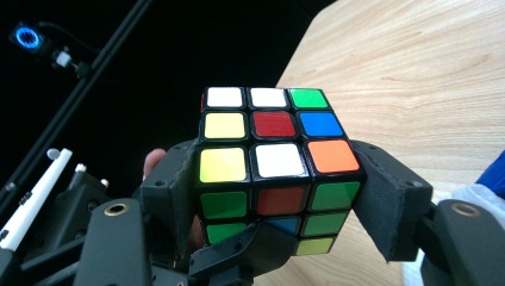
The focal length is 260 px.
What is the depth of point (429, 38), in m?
0.27
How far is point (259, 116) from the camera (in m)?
0.10
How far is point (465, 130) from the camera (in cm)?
19.4
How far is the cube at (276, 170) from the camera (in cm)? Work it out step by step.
True size ~ 5.5 cm
Edges: (196, 169), (364, 172)
Size in the image = sqrt((364 - 196)**2 + (172 - 169)**2) = 168 px
Distance from the camera = focal length * true size / size in the image = 260 * 5.5 / 168 = 8.5 cm
